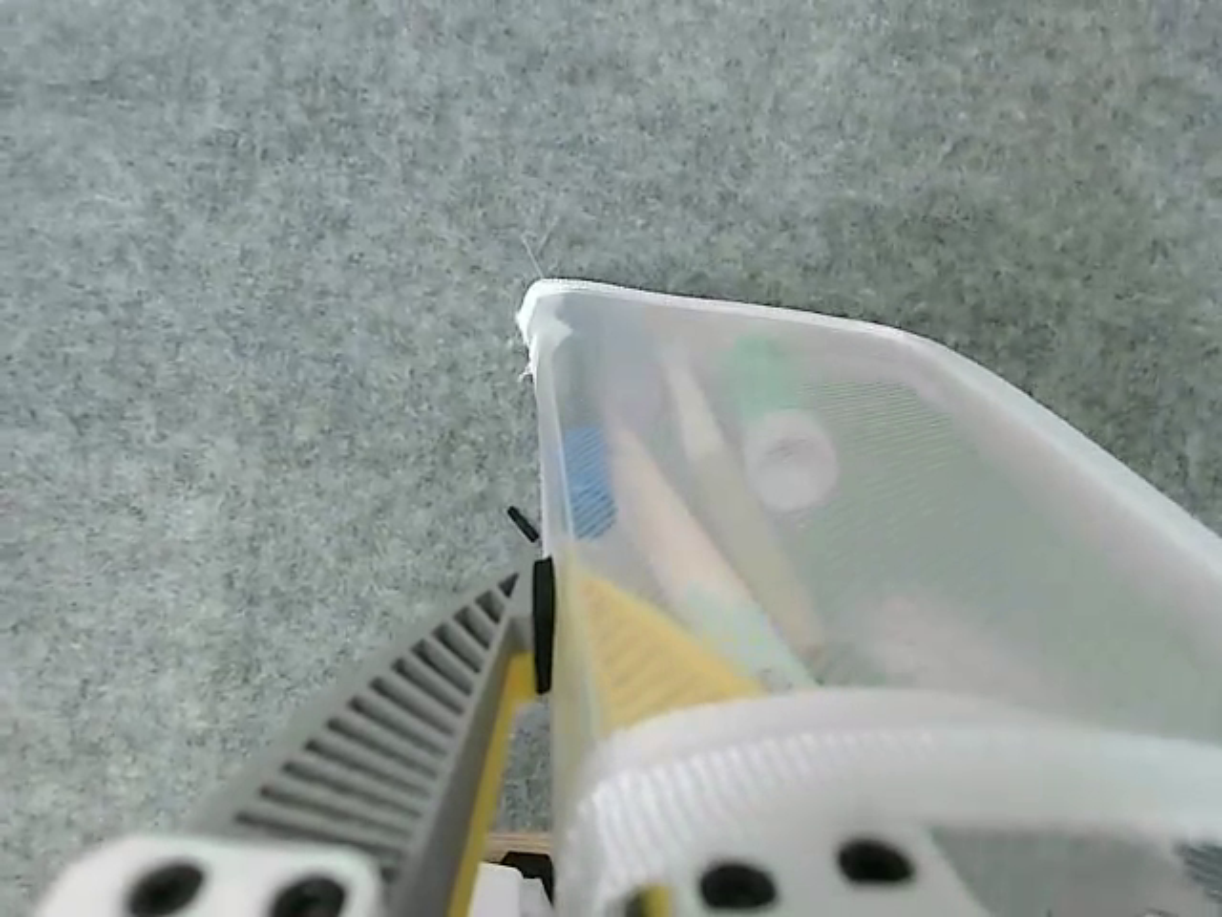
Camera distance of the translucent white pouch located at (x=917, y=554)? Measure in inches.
7.7 in.

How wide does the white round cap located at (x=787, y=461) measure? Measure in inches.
0.8 in.

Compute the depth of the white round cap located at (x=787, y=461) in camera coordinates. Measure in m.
0.204 m.

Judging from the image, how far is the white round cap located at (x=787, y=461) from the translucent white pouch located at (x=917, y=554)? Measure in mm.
35 mm.

